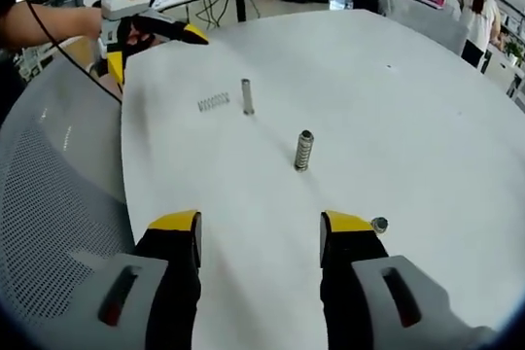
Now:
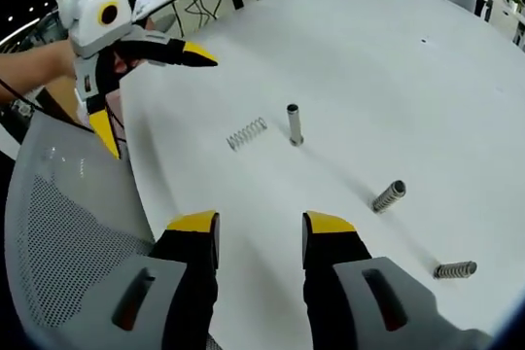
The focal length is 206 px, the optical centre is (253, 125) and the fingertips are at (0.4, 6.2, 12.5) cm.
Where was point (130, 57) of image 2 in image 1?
[142, 31]
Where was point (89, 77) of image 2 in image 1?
[112, 32]
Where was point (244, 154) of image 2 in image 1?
[208, 115]
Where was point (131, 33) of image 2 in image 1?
[147, 11]
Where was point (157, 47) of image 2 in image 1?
[165, 24]
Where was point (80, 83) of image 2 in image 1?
[104, 34]
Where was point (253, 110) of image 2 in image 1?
[222, 85]
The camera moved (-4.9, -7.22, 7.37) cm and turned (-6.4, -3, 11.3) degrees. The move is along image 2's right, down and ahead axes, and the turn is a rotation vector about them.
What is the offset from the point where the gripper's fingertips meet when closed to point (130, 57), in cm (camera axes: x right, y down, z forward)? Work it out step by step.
Same point in image 1: (142, 31)
Lens distortion: too large to triangulate
Depth by eye ≈ 22.3 cm
Right of the camera ≈ -16.0 cm
Down from the camera ≈ -8.7 cm
Offset = (right, down, depth) - fingertips = (-16.0, -8.7, 22.3) - (0.4, 6.2, 12.5) = (-16.4, -14.9, 9.8) cm
Between the fingers? no
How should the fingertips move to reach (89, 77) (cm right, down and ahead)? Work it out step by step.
Same point in image 1: (112, 32)
Lens distortion: too large to triangulate
Depth by eye ≈ 15.7 cm
Right of the camera ≈ -16.7 cm
Down from the camera ≈ -4.9 cm
Offset = (right, down, depth) - fingertips = (-16.7, -4.9, 15.7) - (0.4, 6.2, 12.5) = (-17.1, -11.1, 3.2) cm
Between the fingers? no
